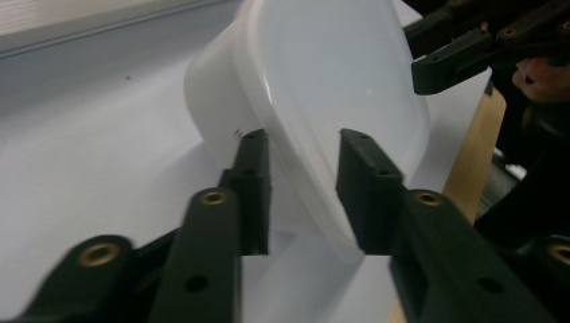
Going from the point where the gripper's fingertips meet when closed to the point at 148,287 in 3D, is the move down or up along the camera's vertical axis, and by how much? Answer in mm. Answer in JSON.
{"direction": "down", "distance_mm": 25}

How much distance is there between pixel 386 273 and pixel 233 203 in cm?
14.5

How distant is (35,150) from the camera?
14.7 centimetres

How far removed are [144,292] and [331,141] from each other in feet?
0.300

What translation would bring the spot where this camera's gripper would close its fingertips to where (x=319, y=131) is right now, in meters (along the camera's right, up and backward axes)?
(0.005, 0.015, -0.013)

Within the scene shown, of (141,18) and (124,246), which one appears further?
(141,18)

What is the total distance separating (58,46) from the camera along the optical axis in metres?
0.184

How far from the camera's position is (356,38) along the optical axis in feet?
0.525

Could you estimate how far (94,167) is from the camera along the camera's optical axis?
0.153 m

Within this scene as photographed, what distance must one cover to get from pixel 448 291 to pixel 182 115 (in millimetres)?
177

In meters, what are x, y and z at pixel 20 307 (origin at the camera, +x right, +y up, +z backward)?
(-0.104, -0.057, -0.115)

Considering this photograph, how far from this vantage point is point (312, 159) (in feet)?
0.366

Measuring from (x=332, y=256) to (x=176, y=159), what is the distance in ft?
0.357

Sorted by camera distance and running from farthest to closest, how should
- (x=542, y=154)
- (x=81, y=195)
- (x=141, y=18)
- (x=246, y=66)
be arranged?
(x=542, y=154) > (x=141, y=18) > (x=81, y=195) > (x=246, y=66)

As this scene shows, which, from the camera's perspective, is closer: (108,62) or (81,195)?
(81,195)

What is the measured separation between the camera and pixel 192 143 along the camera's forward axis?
0.182m

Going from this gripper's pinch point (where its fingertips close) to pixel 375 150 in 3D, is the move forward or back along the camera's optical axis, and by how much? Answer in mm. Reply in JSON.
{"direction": "back", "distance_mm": 19}

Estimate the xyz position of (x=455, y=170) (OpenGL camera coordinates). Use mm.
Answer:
(155, -8, -265)

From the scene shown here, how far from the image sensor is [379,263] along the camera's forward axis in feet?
0.601

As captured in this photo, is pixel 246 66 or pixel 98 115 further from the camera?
pixel 98 115

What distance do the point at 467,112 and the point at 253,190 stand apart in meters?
0.337

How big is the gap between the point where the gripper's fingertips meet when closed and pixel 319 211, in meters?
0.018

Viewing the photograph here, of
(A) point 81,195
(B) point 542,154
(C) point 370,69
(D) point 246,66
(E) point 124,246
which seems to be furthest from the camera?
(B) point 542,154

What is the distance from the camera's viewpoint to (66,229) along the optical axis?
13.4cm

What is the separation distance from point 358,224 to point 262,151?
3.8 centimetres

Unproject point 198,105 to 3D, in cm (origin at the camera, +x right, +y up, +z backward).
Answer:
(-4.3, 2.8, -14.4)

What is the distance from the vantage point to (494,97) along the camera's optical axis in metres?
0.400
